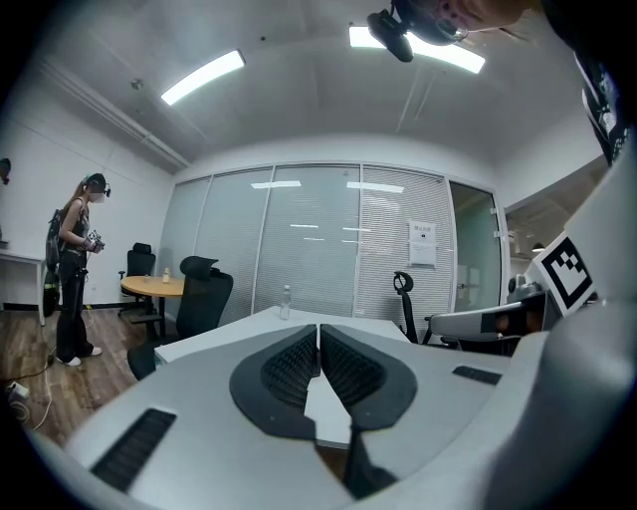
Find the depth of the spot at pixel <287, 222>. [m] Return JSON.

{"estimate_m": 1.637}

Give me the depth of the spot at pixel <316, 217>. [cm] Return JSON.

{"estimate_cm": 159.5}

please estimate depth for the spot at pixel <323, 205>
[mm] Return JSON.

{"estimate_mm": 1600}

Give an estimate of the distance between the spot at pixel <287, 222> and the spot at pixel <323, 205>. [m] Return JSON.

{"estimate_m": 0.449}

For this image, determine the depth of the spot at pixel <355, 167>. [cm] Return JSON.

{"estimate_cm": 161.1}

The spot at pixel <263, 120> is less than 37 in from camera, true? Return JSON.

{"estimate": false}

